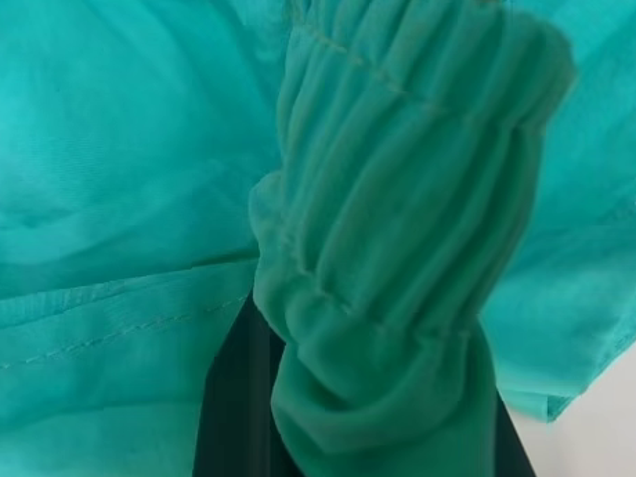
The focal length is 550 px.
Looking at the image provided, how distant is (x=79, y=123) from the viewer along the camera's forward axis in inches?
3.79

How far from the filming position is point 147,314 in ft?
0.29

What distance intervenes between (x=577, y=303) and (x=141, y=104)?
8.9 cm

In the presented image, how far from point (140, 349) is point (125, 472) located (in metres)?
0.02

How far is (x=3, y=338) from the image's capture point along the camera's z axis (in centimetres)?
9.0

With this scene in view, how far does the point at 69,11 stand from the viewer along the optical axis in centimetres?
10.0

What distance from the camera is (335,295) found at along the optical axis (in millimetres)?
61

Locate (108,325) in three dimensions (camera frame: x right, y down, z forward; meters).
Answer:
(-0.034, 0.014, 0.089)

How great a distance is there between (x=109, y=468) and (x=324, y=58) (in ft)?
0.23

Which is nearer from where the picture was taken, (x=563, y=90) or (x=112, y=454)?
(x=563, y=90)

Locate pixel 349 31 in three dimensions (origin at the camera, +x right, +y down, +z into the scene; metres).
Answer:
(0.003, -0.023, 0.059)

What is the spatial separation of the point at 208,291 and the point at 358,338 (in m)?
0.04

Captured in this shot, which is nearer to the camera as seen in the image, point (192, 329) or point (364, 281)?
point (364, 281)

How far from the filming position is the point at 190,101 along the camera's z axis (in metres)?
0.10

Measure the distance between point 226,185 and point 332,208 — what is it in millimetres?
41

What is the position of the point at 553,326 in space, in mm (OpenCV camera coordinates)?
(45, 17, 108)

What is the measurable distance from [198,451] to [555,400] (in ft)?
0.27

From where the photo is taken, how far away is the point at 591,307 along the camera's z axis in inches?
4.17

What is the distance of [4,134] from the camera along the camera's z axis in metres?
0.10

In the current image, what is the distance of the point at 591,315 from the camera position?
0.348 feet
